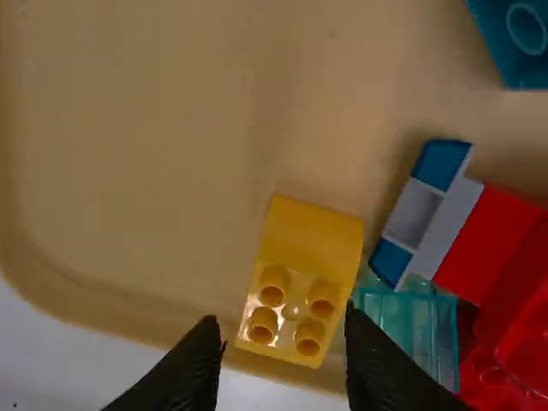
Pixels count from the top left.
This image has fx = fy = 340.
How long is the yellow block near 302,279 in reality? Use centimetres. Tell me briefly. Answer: I make the yellow block near 302,279 about 5.6 centimetres.
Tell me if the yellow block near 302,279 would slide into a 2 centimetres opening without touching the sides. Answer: No.
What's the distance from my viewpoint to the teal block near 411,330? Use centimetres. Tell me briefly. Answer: Close to 11.4 centimetres.
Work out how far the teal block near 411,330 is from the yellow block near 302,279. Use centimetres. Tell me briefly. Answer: About 4.3 centimetres, straight-line.
